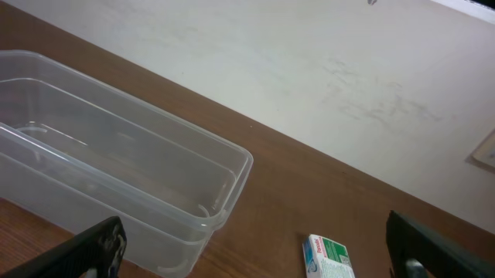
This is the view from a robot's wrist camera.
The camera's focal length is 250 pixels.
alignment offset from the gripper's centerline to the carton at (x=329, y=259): 98 mm to the right, 180 mm down.
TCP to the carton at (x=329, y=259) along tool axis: 136 mm.
